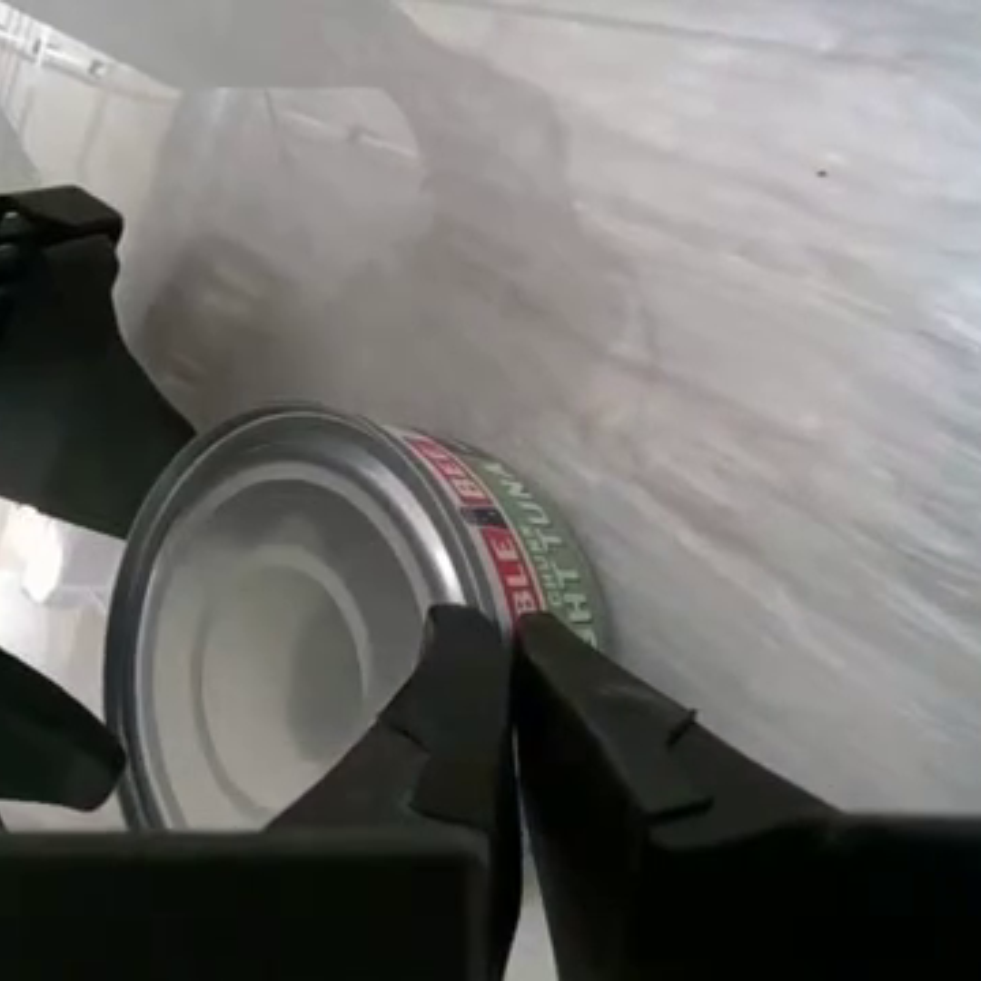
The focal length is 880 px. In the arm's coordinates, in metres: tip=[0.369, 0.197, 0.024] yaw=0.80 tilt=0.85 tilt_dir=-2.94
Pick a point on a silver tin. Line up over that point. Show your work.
Silver tin: at (331, 519)
Going straight down, the gripper lands at: (643, 626)
Error right in the image ≈ -0.027 m
Error up in the image ≈ 0.017 m
Image right, in the arm's axes = (cos(yaw), sin(yaw)) = (cos(0.80), sin(0.80)) = (0.697, 0.717)
Image up, in the arm's axes = (-sin(yaw), cos(yaw)) = (-0.717, 0.697)
Move = error right · image right + error up · image up = -0.027 · (0.697, 0.717) + 0.017 · (-0.717, 0.697) = (-0.031, -0.008) m
New position = tip + move = (0.369, 0.197) + (-0.031, -0.008) = (0.338, 0.189) m
Distance to move = √((-0.031)² + (-0.008)²) = 0.032 m
Lined up before the move (within 0.02 m)? 0.032 ≥ 0.02, so no
